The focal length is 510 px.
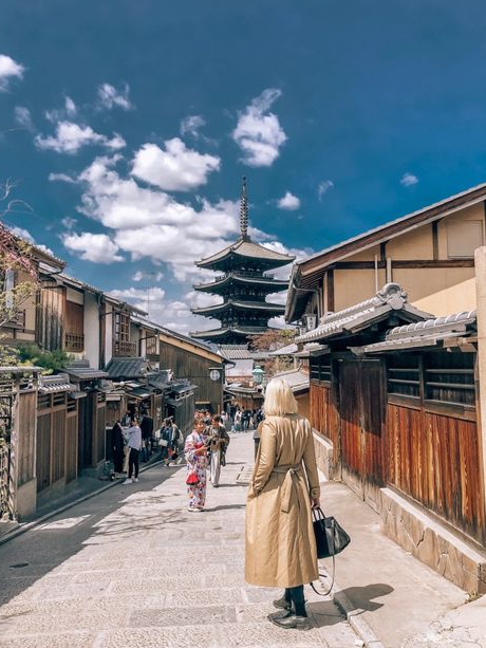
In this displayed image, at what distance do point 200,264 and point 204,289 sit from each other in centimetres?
252

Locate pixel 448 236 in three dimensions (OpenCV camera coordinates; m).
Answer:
(5.69, -2.43, 14.28)

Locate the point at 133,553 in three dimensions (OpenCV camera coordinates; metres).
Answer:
(-1.47, 3.08, 6.90)

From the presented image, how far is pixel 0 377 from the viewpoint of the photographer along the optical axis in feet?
30.0

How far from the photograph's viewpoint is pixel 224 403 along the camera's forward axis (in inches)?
1781

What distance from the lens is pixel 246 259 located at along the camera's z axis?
50.2 meters

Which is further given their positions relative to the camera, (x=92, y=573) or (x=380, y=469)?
(x=380, y=469)

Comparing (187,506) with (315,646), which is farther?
(187,506)

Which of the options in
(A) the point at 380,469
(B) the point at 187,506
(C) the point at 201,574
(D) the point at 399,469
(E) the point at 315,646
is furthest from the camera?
(B) the point at 187,506

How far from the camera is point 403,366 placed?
7.19m

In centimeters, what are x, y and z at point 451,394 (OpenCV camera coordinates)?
(227, 77, 561)

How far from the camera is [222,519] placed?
351 inches

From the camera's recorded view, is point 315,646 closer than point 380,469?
Yes

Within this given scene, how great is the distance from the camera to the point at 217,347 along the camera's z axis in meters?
51.5

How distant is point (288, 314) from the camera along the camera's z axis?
23.0 metres

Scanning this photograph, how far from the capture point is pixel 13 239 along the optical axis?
10.7 metres

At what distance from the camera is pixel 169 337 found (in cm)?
3442

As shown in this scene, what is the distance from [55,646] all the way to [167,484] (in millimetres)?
9093

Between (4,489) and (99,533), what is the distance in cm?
197

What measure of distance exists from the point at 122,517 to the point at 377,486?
14.9ft

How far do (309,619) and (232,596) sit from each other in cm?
88

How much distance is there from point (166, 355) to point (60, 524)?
25323 mm

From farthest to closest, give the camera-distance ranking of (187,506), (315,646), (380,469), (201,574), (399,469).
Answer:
1. (187,506)
2. (380,469)
3. (399,469)
4. (201,574)
5. (315,646)
